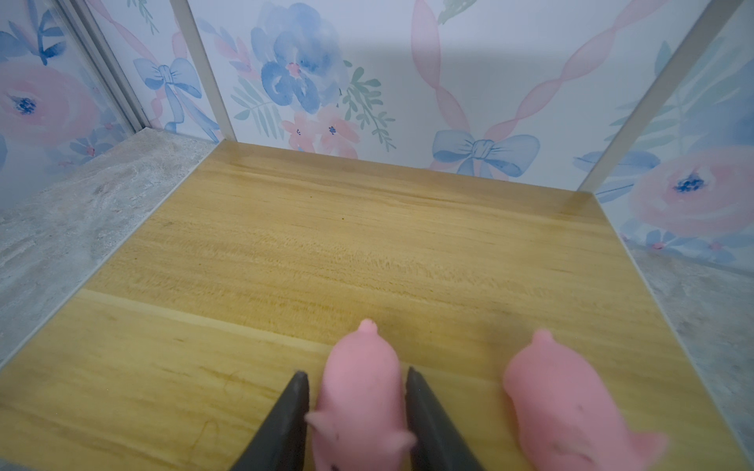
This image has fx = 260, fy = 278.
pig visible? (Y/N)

Y

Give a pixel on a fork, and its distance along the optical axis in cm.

no fork in view

